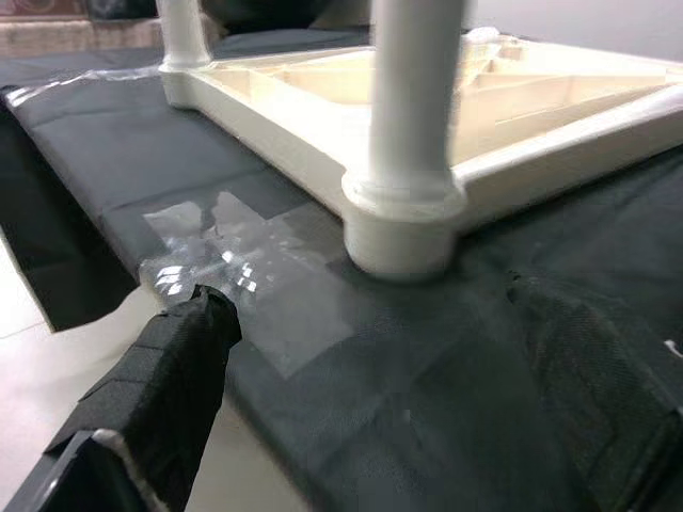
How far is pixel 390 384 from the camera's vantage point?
155mm

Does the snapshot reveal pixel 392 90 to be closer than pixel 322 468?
No

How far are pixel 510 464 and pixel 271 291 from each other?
0.117 m

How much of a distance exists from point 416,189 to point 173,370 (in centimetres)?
13.7

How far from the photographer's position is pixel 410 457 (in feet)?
0.433

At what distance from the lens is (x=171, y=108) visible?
42.1 cm

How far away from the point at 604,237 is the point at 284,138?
0.191 metres

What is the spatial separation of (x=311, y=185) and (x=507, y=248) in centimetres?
11.8

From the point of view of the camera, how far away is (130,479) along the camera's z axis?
0.060m

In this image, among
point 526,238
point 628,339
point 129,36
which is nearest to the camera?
point 628,339

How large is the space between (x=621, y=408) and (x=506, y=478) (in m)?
0.073

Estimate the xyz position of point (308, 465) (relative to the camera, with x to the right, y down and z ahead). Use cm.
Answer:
(-1.2, 6.5, 13.3)

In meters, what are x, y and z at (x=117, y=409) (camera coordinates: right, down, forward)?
(-0.032, 0.022, 0.061)

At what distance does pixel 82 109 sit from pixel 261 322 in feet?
1.180

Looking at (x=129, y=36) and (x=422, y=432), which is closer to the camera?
(x=422, y=432)

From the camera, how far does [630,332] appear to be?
6.8 centimetres

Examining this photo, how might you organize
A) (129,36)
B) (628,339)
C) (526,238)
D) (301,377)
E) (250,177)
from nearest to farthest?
(628,339) → (301,377) → (526,238) → (250,177) → (129,36)

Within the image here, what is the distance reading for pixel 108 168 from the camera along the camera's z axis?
0.311 m

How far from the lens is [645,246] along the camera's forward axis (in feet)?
0.741

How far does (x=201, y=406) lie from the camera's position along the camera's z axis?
0.082 meters

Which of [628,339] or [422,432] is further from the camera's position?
[422,432]

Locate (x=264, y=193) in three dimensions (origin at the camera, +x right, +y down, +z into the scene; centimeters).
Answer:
(-5.3, -4.0, 27.7)

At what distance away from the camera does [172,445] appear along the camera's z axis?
0.228 feet
